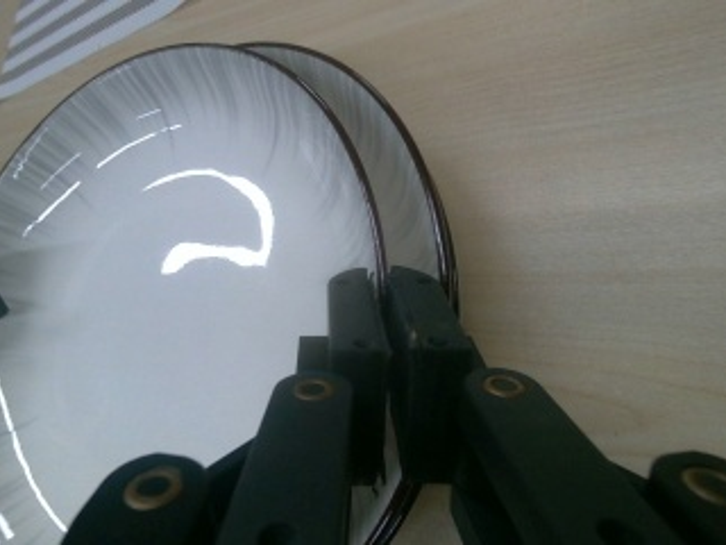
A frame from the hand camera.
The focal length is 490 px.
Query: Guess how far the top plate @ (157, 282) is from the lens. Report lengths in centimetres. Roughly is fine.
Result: Looks like 20 centimetres.
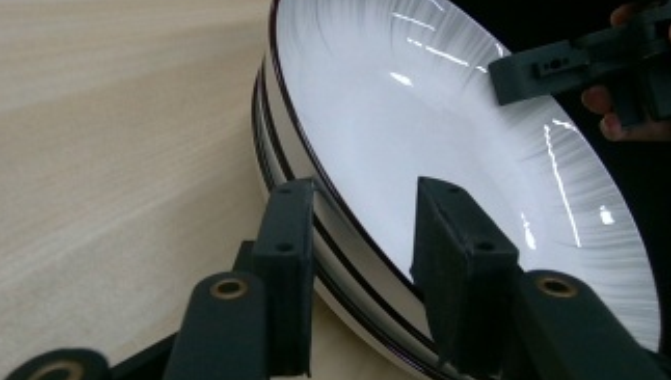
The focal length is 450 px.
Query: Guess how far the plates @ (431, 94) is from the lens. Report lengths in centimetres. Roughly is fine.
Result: Looks like 23 centimetres.
